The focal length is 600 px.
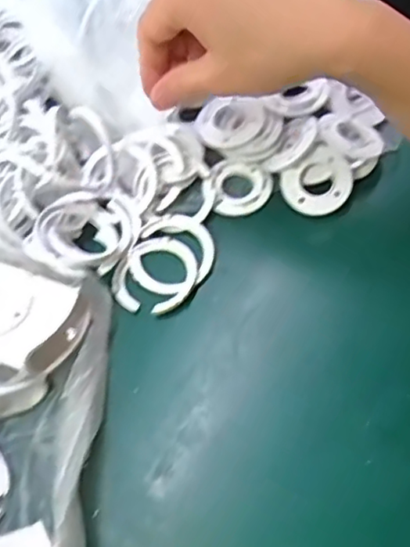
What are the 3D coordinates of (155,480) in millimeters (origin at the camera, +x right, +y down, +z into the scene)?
(-26, 110, 319)

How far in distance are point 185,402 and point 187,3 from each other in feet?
0.693

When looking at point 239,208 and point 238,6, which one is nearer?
point 238,6

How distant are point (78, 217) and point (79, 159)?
0.052 meters

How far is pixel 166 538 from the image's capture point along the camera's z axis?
307 millimetres

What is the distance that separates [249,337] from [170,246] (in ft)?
0.258

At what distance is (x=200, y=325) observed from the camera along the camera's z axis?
1.165 ft

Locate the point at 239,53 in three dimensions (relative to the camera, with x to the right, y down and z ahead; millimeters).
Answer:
(18, -111, 308)

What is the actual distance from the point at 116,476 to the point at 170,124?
231 mm

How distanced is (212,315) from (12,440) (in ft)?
0.426

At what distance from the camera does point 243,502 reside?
317 mm

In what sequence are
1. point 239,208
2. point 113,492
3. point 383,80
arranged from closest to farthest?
point 383,80 < point 113,492 < point 239,208

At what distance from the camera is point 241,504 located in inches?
12.44

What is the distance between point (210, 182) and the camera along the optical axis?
1.311ft

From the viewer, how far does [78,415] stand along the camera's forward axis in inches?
12.65

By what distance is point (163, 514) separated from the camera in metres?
0.312

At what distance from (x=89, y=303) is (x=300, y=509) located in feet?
0.548

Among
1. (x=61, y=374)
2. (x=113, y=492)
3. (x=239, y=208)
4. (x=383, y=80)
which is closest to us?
(x=383, y=80)

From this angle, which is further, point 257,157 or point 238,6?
point 257,157

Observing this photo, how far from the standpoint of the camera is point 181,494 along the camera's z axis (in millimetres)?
316

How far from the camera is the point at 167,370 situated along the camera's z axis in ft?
1.130

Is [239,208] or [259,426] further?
[239,208]

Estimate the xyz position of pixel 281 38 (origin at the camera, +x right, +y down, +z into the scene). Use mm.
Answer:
(38, -113, 292)
